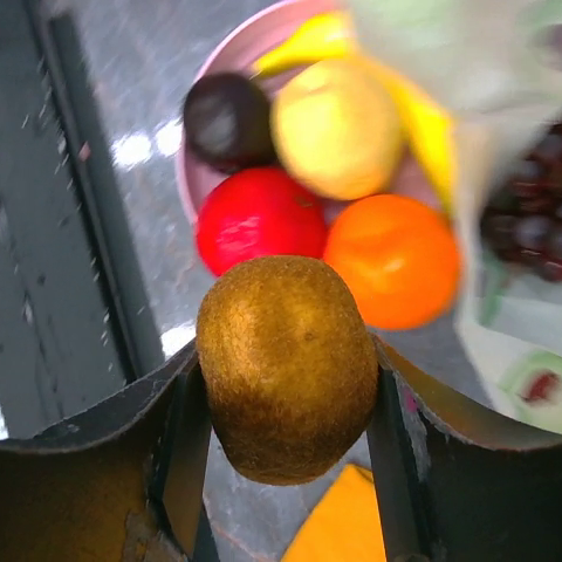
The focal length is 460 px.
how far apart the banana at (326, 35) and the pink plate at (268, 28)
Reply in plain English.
About 4.1 cm.
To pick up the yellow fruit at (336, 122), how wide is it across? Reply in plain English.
Around 7.0 cm across.
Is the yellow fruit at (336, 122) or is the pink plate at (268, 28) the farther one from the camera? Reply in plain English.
The pink plate is farther.
